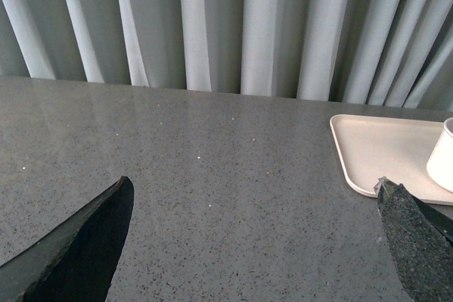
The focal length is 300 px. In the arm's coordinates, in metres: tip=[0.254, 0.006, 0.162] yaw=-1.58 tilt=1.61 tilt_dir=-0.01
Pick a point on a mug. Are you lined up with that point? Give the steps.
Mug: at (447, 166)
Where the gripper would land, going straight down: below the picture
Gap right in the picture ≈ 0.298 m
Gap up in the picture ≈ 0.253 m
Picture right, in the arm's axes = (cos(yaw), sin(yaw)) = (cos(-1.58), sin(-1.58)) = (-0.009, -1.000)
Picture up, in the arm's axes = (-sin(yaw), cos(yaw)) = (1.000, -0.009)
Move = gap right · picture right + gap up · picture up = 0.298 · (-0.009, -1.000) + 0.253 · (1.000, -0.009) = (0.250, -0.300) m
Target = tip + move = (0.254, 0.006) + (0.250, -0.300) = (0.504, -0.294) m
Length of the move = √(0.250² + (-0.300)²) = 0.391 m
Lined up (within 0.02 m)? 0.391 ≥ 0.02, so no
